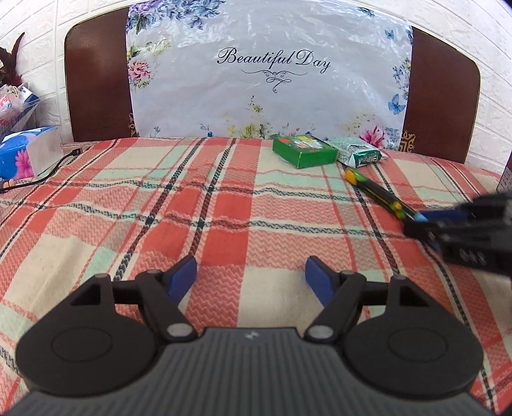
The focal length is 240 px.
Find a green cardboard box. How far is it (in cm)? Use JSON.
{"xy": [304, 150], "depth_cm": 25.4}
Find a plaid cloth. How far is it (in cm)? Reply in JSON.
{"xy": [224, 205], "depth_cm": 19.8}
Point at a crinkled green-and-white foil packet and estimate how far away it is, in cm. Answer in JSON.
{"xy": [360, 155], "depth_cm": 25.2}
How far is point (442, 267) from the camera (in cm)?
14.1
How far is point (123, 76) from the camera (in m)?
0.31
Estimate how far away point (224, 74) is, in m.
0.31
